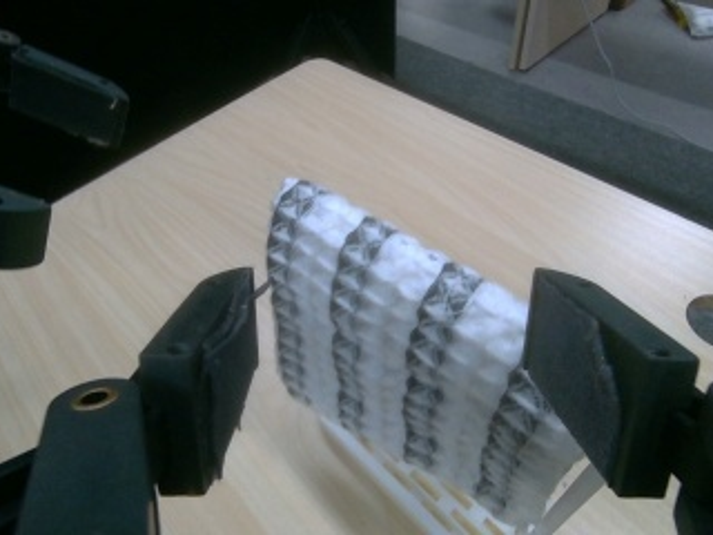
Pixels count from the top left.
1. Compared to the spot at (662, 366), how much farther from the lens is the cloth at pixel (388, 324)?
about 107 mm
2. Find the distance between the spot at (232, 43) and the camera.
about 1328 mm
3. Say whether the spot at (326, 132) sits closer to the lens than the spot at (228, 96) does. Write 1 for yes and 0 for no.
1
